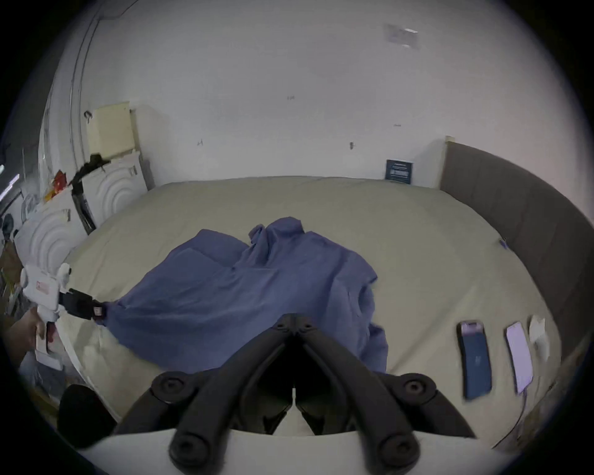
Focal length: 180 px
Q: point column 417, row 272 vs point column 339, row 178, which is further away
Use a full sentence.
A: Of point column 417, row 272 and point column 339, row 178, the one with the larger depth is point column 339, row 178.
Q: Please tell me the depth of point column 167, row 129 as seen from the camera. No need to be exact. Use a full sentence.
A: The range from the camera to point column 167, row 129 is 912mm.
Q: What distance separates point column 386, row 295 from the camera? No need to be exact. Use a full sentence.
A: From where the picture was taken, point column 386, row 295 is about 287mm away.
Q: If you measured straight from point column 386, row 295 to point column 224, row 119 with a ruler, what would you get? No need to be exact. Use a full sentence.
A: The vector from point column 386, row 295 to point column 224, row 119 has a length of 1199mm.
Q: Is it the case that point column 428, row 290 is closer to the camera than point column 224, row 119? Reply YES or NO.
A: YES
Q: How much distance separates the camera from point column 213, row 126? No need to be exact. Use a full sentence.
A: The distance from the camera to point column 213, row 126 is 902mm.
